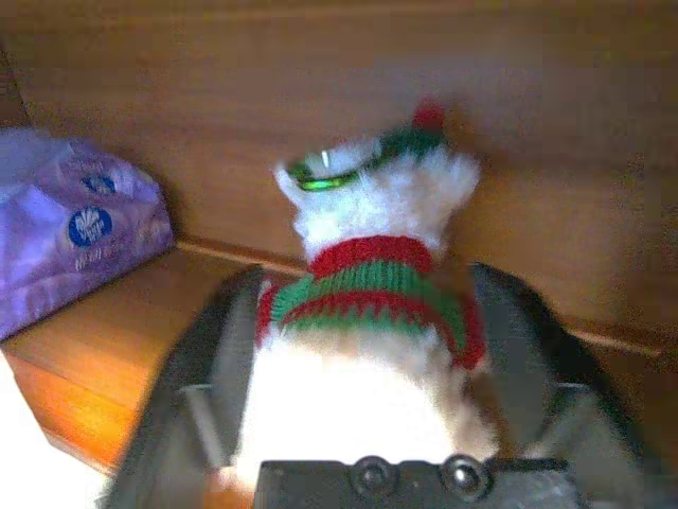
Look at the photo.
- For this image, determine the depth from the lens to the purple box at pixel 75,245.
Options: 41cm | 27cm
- 27cm
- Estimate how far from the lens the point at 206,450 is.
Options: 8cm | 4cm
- 8cm
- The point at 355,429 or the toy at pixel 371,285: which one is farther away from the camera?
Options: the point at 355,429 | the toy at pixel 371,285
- the toy at pixel 371,285
